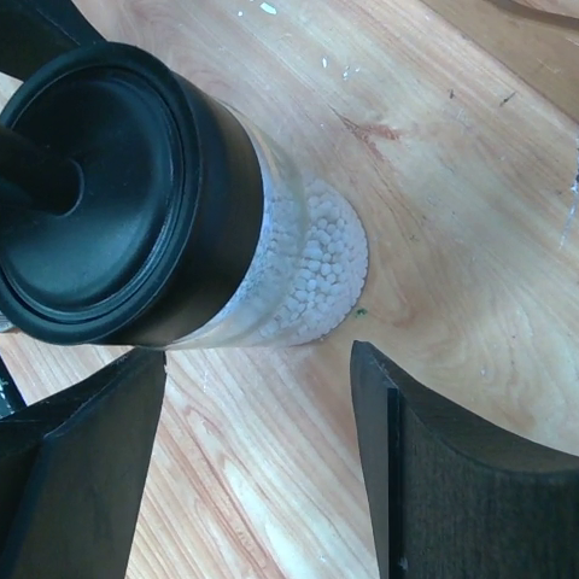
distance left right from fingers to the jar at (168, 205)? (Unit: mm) 13 mm to the left
